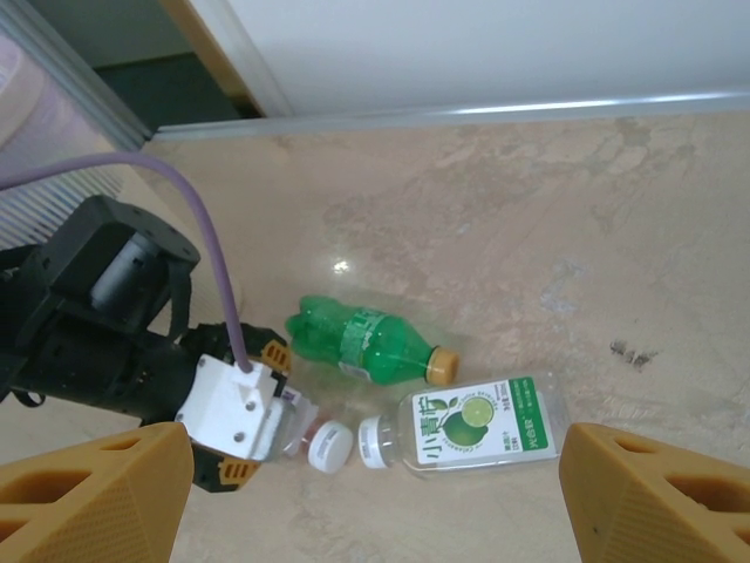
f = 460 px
<question>In this gripper camera view, is the bottle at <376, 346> too wide to fit between fingers that open to 3.2 centimeters? Return a boolean.</question>
<answer>true</answer>
<question>Could you work out how the tan cap at <443, 360> must move to reach the bottle at <376, 346>, in terms of the camera's left/right, up/down and forward/back? (in centimeters) Count right and up and forward as positive.</question>
<answer>-5.3, +0.9, +1.2</answer>
